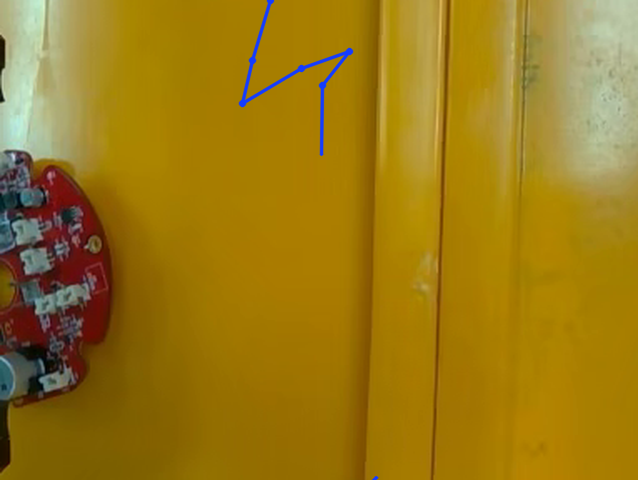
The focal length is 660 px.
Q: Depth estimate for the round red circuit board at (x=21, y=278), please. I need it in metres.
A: 0.234 m
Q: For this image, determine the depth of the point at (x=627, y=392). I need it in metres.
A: 0.196 m
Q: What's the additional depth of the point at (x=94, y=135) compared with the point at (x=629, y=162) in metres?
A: 0.043 m
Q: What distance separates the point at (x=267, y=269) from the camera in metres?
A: 0.223 m
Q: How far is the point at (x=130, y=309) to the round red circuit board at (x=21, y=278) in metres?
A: 0.042 m
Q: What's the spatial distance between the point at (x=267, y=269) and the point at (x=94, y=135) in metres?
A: 0.084 m
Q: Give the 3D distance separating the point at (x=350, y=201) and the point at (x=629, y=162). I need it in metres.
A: 0.084 m
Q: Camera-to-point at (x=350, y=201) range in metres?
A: 0.216 m
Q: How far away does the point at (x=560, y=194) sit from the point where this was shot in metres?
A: 0.202 m
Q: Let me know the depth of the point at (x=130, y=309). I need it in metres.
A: 0.235 m
